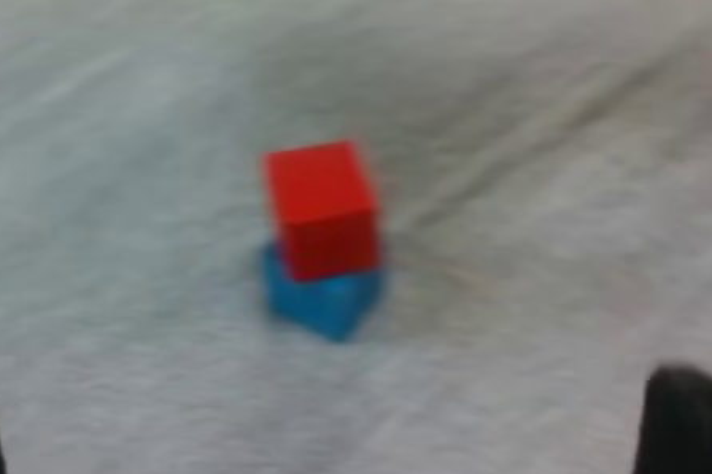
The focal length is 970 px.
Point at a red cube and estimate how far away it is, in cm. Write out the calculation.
Position in the image: (318, 185)
Endpoints: (313, 147), (337, 275)
Size in the image = √((337 − 313)² + (275 − 147)²) = 130 px
True size ≈ 5.3 cm
Depth = focal length × true size ÷ size in the image = 970 × 5.3 ÷ 130 = 39.5 cm
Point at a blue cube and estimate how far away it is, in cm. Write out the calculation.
Position in the image: (332, 304)
Endpoints: (265, 282), (369, 309)
Size in the image = √((369 − 265)² + (309 − 282)²) = 107 px
True size ≈ 4.6 cm
Depth = focal length × true size ÷ size in the image = 970 × 4.6 ÷ 107 = 41.7 cm
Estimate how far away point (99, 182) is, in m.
0.50
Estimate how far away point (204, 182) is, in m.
0.49
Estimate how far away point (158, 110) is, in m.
0.53
